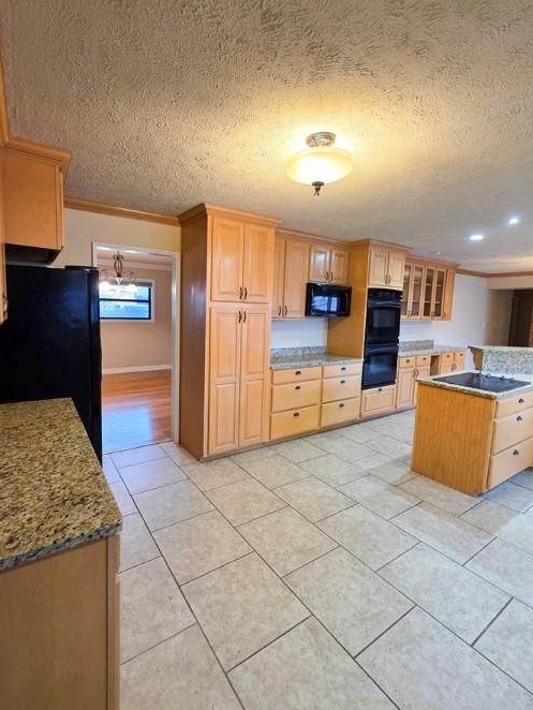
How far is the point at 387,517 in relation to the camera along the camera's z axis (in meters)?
2.52

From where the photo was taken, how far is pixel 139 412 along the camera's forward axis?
4.63 m

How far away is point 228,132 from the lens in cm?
160

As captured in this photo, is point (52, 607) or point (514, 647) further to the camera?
point (514, 647)

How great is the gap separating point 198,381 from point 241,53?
252 centimetres

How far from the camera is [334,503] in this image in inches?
105

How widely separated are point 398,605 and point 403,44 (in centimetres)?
241

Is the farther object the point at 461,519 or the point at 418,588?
the point at 461,519

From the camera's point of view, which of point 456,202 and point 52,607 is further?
point 456,202

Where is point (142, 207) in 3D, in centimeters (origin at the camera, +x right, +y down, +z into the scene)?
(-113, -134, 286)

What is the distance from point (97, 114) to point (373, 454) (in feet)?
11.8

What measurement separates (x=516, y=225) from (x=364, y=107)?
2.95m

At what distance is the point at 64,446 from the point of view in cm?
129

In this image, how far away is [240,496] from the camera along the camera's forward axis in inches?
106

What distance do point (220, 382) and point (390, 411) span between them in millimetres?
2830

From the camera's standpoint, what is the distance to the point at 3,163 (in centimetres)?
163

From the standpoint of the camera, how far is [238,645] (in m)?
1.54

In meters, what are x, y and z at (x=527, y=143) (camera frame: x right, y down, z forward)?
(1.35, -1.11, 1.73)

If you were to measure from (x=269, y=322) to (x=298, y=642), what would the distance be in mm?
2479

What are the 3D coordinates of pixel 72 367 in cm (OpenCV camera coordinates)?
(-125, 7, 207)

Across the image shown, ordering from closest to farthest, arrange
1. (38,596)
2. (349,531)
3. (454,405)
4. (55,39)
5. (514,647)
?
(38,596), (55,39), (514,647), (349,531), (454,405)

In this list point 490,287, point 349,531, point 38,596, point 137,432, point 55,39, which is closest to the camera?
point 38,596

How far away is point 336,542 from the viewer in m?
2.23
